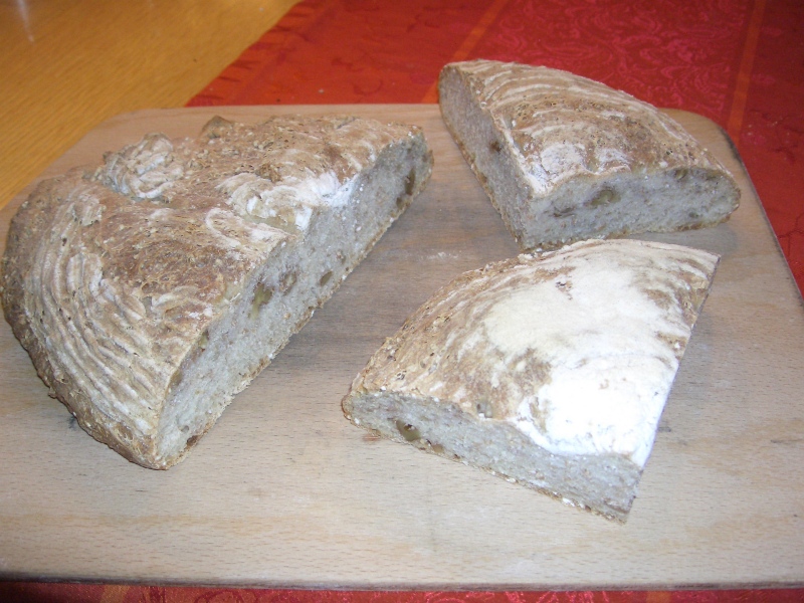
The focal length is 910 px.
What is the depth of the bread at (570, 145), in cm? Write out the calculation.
Edges: (440, 73), (737, 207)
True size ≈ 18.3 cm
Apparent size = √((737 − 440)² + (207 − 73)²) = 326 px
Distance = focal length × true size / apparent size = 910 × 18.3 / 326 = 51.1 cm
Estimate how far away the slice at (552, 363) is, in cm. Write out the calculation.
Edges: (353, 379), (640, 481)
True size ≈ 13.7 cm
Apparent size = √((640 − 353)² + (481 − 379)²) = 305 px
Distance = focal length × true size / apparent size = 910 × 13.7 / 305 = 40.9 cm
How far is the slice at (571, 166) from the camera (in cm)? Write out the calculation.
Edges: (440, 74), (738, 205)
True size ≈ 18.3 cm
Apparent size = √((738 − 440)² + (205 − 74)²) = 326 px
Distance = focal length × true size / apparent size = 910 × 18.3 / 326 = 51.1 cm
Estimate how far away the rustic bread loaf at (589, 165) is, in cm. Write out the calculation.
Edges: (440, 73), (738, 204)
True size ≈ 18.3 cm
Apparent size = √((738 − 440)² + (204 − 73)²) = 326 px
Distance = focal length × true size / apparent size = 910 × 18.3 / 326 = 51.1 cm
